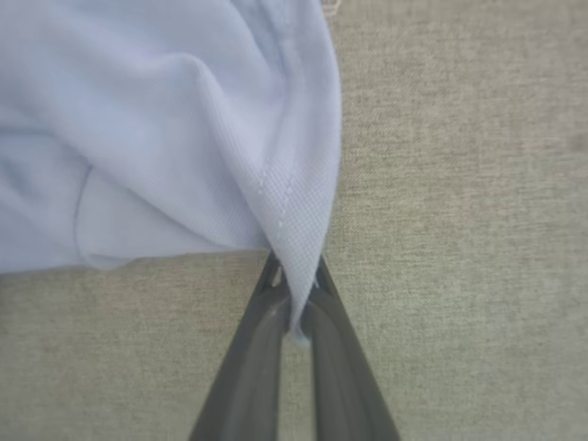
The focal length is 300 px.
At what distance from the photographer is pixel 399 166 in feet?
0.355

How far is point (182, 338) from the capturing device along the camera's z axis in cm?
11.5

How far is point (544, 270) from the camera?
0.360 ft

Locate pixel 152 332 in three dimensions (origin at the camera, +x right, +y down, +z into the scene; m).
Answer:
(-0.055, 0.044, 0.115)

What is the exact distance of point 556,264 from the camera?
4.30 inches

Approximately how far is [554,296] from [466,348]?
1.46 inches

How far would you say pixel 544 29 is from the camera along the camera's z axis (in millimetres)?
106

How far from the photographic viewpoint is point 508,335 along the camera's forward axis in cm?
11.2

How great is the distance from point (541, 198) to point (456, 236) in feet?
0.107

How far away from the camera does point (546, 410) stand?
111 millimetres

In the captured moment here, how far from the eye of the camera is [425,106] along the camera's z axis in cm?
10.8

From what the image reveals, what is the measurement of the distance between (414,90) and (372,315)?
0.269 feet

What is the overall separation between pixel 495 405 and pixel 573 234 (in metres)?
0.069

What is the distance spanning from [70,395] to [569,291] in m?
0.197

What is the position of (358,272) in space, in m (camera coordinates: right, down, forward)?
(0.024, 0.019, 0.110)

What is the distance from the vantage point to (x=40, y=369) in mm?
119

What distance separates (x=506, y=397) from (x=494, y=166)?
0.280 ft

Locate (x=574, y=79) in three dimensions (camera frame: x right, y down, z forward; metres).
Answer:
(0.099, -0.050, 0.105)
